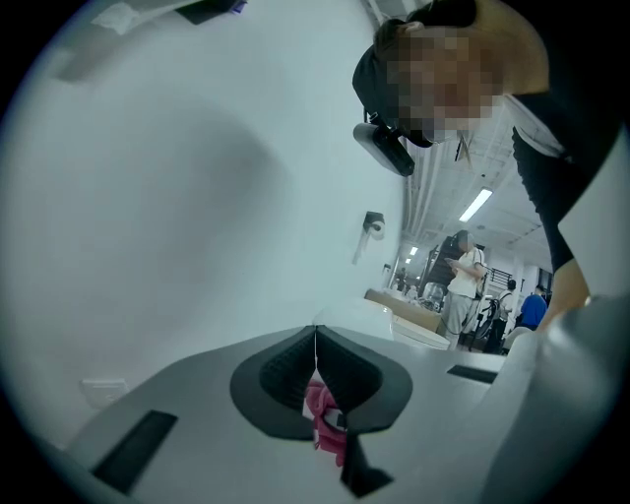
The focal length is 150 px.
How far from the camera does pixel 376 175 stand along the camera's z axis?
2.761ft

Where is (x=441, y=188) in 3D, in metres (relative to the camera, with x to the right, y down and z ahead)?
(2.379, -1.208, 2.147)

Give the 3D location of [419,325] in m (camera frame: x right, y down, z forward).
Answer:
(1.010, 0.687, 1.164)

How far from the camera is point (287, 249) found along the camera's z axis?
0.381 metres

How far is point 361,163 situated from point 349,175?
0.149 meters

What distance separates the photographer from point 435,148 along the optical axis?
129.1 cm

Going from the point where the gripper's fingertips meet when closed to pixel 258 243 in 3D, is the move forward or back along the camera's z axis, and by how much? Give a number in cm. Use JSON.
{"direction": "forward", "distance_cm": 19.2}

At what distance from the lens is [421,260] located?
483.5 centimetres

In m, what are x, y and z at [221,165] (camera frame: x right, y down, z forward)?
(-0.146, -0.139, 0.196)

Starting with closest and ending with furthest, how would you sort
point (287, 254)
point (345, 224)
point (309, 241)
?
1. point (287, 254)
2. point (309, 241)
3. point (345, 224)

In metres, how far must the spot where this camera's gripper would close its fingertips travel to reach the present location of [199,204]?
0.234

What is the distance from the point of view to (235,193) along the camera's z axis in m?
0.231

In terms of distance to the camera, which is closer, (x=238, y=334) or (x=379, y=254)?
(x=238, y=334)

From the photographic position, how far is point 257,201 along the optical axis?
271mm

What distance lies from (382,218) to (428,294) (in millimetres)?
4362

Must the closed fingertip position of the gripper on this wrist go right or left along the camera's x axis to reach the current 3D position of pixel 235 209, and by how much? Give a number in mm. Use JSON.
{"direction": "left", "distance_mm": 145}

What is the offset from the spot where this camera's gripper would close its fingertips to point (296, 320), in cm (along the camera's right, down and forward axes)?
(-6.9, 18.9, 40.1)

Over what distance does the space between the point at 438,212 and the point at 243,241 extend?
3965 millimetres

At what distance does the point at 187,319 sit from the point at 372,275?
5.148ft

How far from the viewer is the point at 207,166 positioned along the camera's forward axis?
0.584 ft

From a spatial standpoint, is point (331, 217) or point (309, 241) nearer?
point (309, 241)

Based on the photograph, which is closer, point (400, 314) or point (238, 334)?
point (238, 334)

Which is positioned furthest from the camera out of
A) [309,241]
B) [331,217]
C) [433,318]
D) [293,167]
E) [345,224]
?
[433,318]

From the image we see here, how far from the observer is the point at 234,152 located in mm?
203

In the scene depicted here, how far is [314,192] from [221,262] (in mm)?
300

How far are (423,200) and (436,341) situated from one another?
100.79 inches

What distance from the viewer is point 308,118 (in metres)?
0.302
